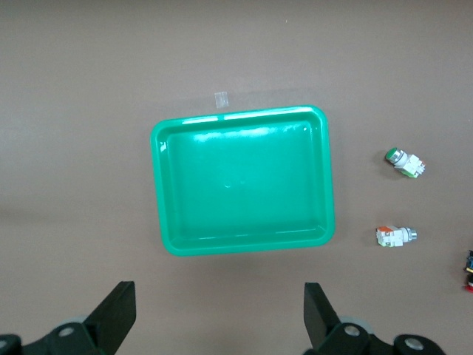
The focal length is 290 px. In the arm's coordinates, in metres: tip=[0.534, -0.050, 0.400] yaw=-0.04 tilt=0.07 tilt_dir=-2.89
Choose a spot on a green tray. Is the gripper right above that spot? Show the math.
Green tray: pixel (244, 182)
Going straight down, the gripper lands at: (247, 189)
Error right in the image ≈ -0.005 m
Error up in the image ≈ 0.016 m
Image right, in the arm's axes = (cos(yaw), sin(yaw)) = (cos(-0.04), sin(-0.04)) = (0.999, -0.040)
Image up, in the arm's axes = (-sin(yaw), cos(yaw)) = (0.040, 0.999)
Move = error right × image right + error up × image up = -0.005 × (0.999, -0.040) + 0.016 × (0.040, 0.999) = (-0.004, 0.016) m
Goal = tip + move = (0.534, -0.050) + (-0.004, 0.016) = (0.530, -0.034) m
Distance to move = √((-0.004)² + 0.016²) = 0.016 m
Lined up (within 0.02 m)? 0.016 < 0.02, so yes
